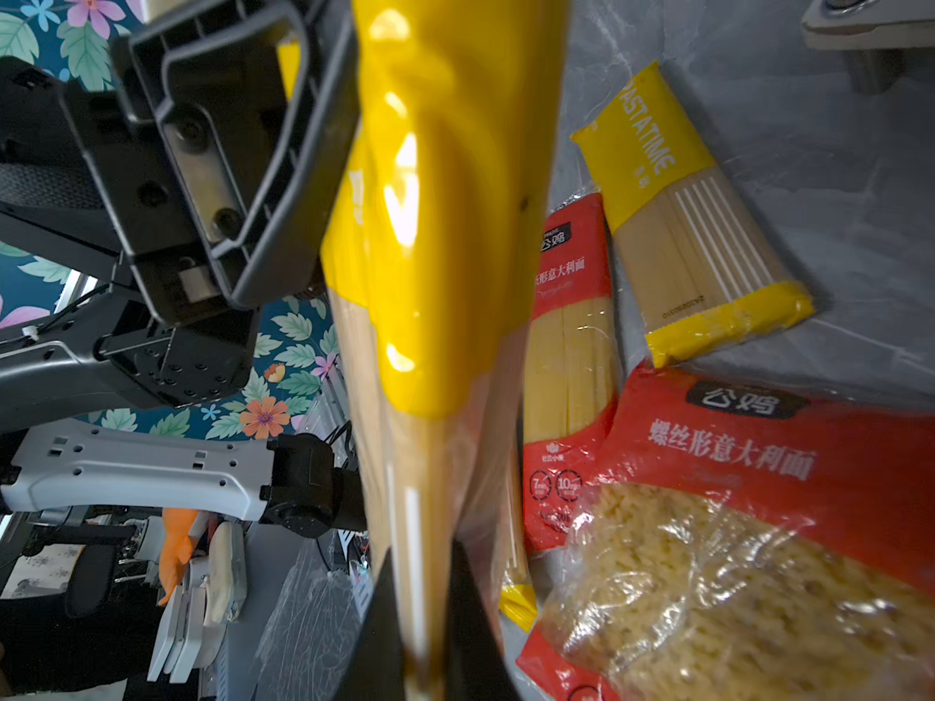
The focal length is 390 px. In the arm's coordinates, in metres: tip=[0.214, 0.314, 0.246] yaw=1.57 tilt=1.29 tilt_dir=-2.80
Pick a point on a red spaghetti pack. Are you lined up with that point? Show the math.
Red spaghetti pack: at (764, 544)
Going straight down, the gripper lands at: (700, 620)
Error right in the image ≈ 0.037 m
Error up in the image ≈ 0.025 m
Image right, in the arm's axes = (cos(yaw), sin(yaw)) = (cos(1.57), sin(1.57)) = (0.001, 1.000)
Image up, in the arm's axes = (-sin(yaw), cos(yaw)) = (-1.000, 0.001)
Move = error right × image right + error up × image up = 0.037 × (0.001, 1.000) + 0.025 × (-1.000, 0.001) = (-0.025, 0.037) m
New position = tip + move = (0.214, 0.314) + (-0.025, 0.037) = (0.189, 0.351) m
Distance to move = √((-0.025)² + 0.037²) = 0.045 m
Lined up (within 0.02 m)? 0.045 ≥ 0.02, so no
